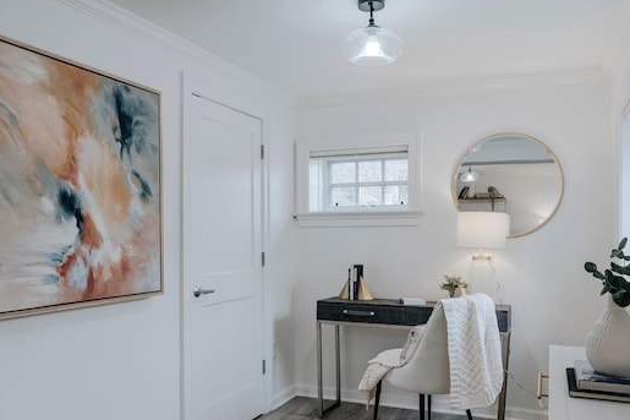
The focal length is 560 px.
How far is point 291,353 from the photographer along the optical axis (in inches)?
176

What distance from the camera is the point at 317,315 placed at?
4.01 metres

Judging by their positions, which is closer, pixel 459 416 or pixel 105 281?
pixel 105 281

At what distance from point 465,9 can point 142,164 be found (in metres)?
1.76

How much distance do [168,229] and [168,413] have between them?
1.01 meters

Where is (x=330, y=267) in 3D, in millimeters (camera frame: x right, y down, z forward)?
(125, 455, 4414)

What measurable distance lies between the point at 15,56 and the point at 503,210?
3.07 m

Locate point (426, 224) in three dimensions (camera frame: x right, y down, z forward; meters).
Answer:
(0.82, 0.11, 4.13)

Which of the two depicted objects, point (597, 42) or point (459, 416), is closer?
point (597, 42)

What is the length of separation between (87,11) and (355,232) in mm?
2464

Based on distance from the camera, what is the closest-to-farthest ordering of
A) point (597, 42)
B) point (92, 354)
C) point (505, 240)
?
1. point (92, 354)
2. point (597, 42)
3. point (505, 240)

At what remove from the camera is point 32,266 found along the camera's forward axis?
7.27 ft

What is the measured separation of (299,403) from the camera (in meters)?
4.27

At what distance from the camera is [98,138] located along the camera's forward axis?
8.44ft

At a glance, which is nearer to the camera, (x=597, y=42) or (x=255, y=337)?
(x=597, y=42)

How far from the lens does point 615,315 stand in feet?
5.80

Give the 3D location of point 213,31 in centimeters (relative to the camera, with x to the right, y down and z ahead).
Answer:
(-55, -96, 304)

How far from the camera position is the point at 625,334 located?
5.62 feet

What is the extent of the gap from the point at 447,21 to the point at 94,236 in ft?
6.61

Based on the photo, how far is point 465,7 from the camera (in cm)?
272

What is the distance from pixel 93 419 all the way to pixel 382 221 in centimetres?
245

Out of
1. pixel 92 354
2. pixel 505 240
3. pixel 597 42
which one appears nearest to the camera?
pixel 92 354

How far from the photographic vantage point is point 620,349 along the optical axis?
1701 mm
